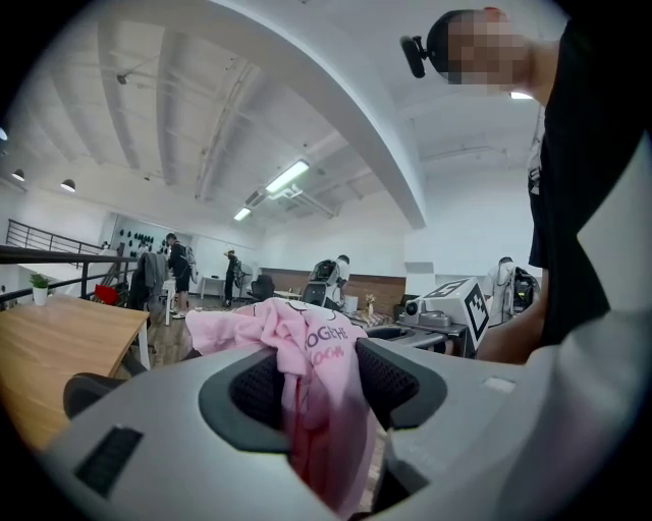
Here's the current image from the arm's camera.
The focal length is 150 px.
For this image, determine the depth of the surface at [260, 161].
About 2.715 meters.
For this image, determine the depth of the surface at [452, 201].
About 1.834 meters.
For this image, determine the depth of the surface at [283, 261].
About 4.421 meters.
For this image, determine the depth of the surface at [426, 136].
About 1.552 meters.
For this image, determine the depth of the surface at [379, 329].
About 0.171 meters.
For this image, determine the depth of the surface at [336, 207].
About 3.586 meters.
